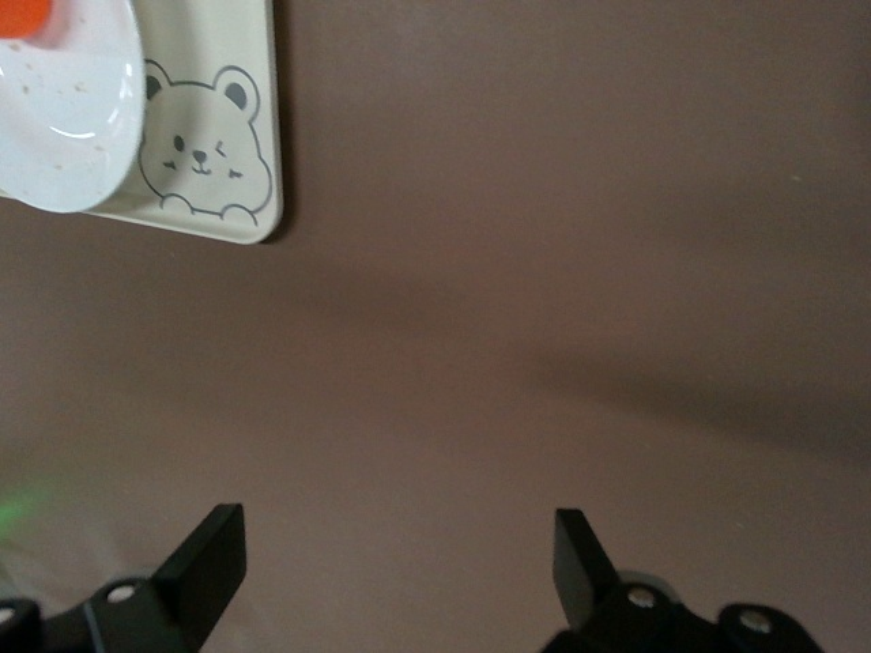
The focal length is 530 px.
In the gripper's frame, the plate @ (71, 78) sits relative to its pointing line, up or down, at 21.4 cm up.
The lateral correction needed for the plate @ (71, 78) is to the left.
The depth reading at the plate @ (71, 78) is 37.5 cm.
